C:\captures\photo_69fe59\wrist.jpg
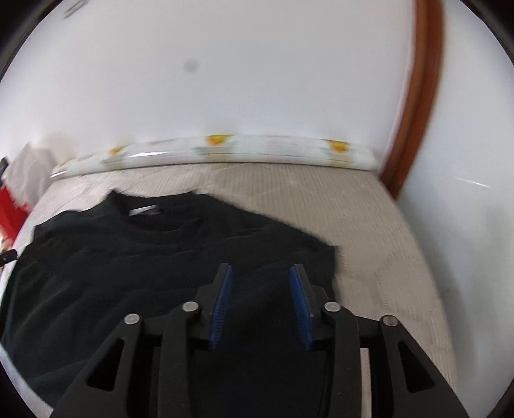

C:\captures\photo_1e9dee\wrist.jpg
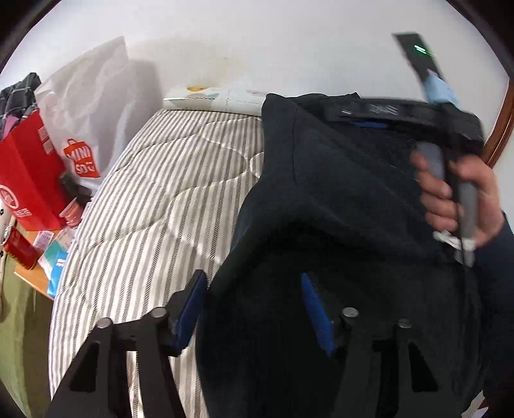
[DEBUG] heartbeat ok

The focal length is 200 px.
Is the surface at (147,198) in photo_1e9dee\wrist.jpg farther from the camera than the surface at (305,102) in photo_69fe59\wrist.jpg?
No
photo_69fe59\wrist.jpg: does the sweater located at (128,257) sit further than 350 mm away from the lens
No
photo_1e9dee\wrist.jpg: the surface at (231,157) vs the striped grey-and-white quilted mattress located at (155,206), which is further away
surface at (231,157)
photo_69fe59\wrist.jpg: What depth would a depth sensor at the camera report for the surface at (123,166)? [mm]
358
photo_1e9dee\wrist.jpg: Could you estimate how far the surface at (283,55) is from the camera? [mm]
262
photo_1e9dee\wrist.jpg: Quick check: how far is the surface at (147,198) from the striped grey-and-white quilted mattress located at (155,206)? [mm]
15
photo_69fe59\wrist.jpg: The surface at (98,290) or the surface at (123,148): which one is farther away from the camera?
surface at (123,148)
